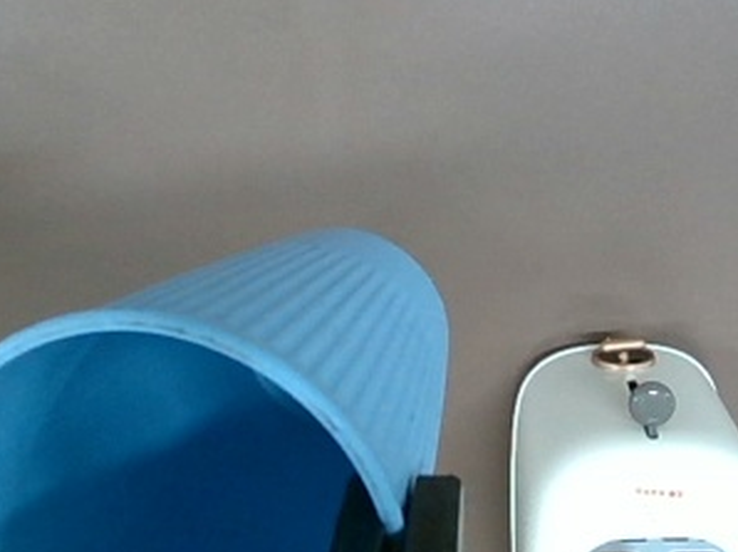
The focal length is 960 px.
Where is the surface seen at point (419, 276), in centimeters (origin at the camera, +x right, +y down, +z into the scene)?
(1.3, 0.0, 23.9)

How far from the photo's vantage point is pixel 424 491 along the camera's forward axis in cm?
15.5

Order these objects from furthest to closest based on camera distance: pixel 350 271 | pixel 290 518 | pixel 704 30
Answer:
pixel 704 30 → pixel 290 518 → pixel 350 271

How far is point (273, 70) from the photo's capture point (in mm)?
627

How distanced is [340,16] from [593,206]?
8.18 inches

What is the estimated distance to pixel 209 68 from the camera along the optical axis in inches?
24.91

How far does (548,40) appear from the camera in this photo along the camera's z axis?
59.9 cm

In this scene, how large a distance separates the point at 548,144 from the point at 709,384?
185mm

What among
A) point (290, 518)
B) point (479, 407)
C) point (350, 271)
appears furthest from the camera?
point (479, 407)

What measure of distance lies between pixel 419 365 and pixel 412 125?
1.459 ft

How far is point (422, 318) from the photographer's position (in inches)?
8.72

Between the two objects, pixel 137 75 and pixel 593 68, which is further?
pixel 137 75

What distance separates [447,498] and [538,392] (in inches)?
18.95

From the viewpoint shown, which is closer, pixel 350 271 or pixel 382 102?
pixel 350 271

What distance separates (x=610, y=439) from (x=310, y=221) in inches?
9.82

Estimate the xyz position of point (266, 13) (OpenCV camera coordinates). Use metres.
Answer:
(-0.066, -0.171, 0.618)

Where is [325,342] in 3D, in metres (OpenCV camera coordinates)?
(-0.007, 0.011, 0.164)

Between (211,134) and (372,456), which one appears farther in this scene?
(211,134)

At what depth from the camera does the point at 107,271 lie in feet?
2.236

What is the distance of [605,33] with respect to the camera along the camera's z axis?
593 millimetres

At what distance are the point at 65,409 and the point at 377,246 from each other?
7.7 centimetres

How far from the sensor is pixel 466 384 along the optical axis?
0.672 m

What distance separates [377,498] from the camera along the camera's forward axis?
0.148 metres
